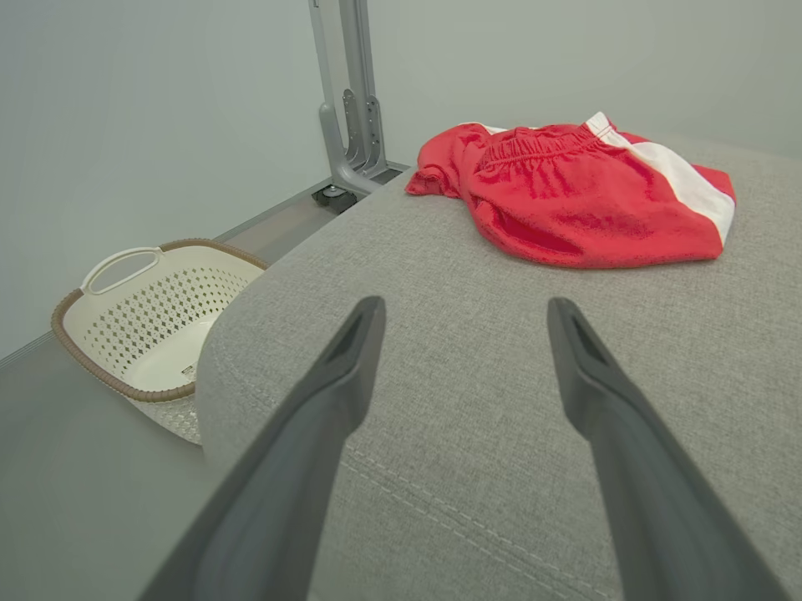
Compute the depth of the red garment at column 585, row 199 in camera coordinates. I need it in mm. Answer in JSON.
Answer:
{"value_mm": 257}
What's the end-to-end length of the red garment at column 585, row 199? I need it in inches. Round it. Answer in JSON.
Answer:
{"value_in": 7}
